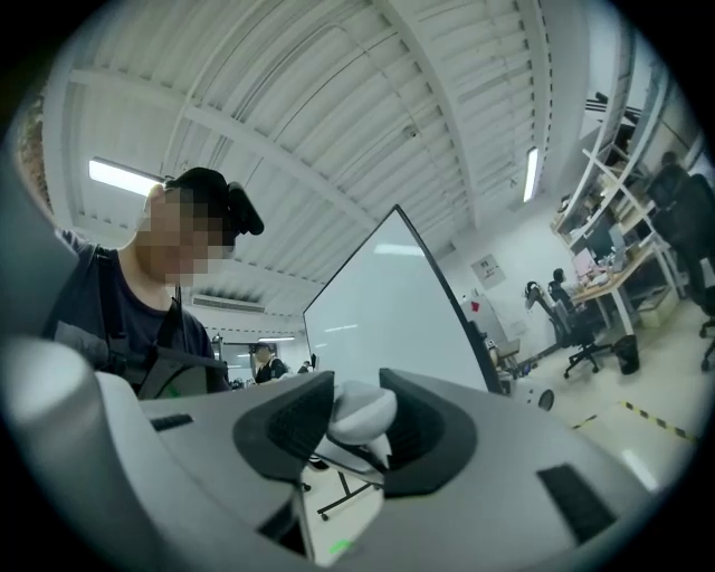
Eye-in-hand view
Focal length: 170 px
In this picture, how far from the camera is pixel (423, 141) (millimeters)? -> 1473 mm from the camera.
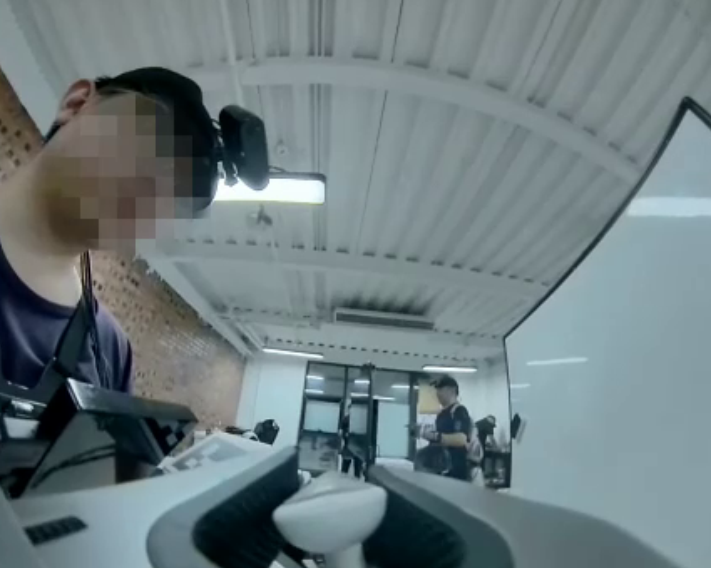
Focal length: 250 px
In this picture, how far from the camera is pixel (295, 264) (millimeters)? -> 2602 mm from the camera.
